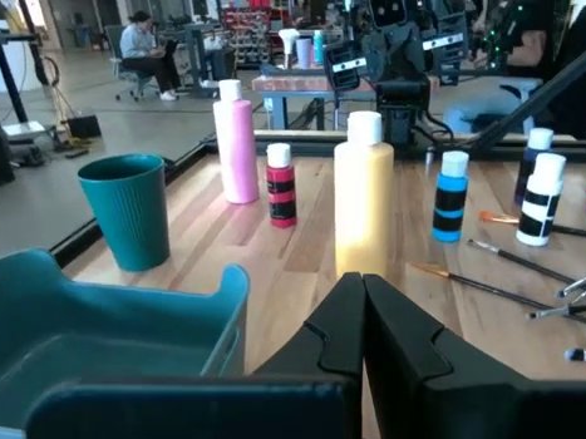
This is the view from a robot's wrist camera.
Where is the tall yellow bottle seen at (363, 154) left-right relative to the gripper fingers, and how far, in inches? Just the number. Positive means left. -0.8
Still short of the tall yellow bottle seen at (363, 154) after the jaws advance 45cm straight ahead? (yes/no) No
